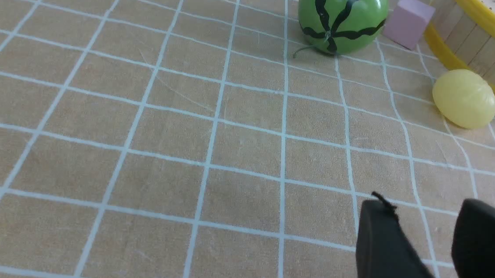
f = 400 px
Query: What's the 3D distance the yellow bun near column 464, row 99 to the basket near column 491, row 24?
Result: Approximately 0.088 m.
Query: Please work out how wide the yellow bun near column 464, row 99 is.
Result: Approximately 0.055 m.
Query: What distance is the basket near column 491, row 24 from the camera at?
Result: Approximately 0.360 m.
Query: Camera distance of the yellow bun near column 464, row 99?
Result: Approximately 0.326 m.
